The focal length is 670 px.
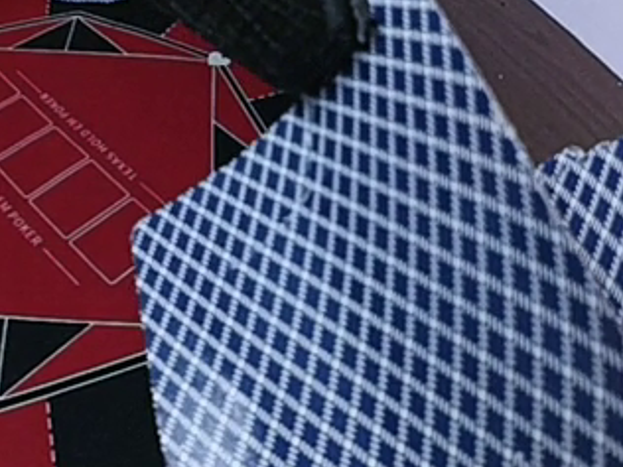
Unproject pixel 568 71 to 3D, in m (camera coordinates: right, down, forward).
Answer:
(0.218, -0.137, 0.529)

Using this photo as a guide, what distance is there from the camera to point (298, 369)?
73 mm

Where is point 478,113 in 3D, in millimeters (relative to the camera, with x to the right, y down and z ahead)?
(17, -12, 66)

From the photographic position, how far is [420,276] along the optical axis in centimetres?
6.8

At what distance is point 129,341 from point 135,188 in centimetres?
9.5

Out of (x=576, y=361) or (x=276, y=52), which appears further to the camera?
(x=276, y=52)

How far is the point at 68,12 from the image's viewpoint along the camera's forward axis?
0.447 m

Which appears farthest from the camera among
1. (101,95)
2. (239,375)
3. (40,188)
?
(101,95)

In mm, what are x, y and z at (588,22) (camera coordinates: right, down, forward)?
(258, -198, 569)

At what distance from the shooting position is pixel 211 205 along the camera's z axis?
0.291 feet

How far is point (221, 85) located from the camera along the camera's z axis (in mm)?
427

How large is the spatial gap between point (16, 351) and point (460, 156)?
27.8 cm

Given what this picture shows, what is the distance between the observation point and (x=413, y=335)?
6.7cm

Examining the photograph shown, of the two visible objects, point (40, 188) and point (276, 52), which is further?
point (40, 188)

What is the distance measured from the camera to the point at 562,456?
0.180 ft

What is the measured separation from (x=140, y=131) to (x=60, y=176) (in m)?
0.058

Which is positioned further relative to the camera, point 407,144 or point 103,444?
point 103,444

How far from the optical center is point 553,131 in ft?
1.553

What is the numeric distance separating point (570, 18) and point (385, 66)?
1.947 feet

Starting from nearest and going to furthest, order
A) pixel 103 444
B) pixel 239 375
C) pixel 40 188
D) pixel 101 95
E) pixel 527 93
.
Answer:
pixel 239 375 < pixel 103 444 < pixel 40 188 < pixel 101 95 < pixel 527 93

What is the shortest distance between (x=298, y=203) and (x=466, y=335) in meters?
0.027

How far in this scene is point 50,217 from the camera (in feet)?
1.112
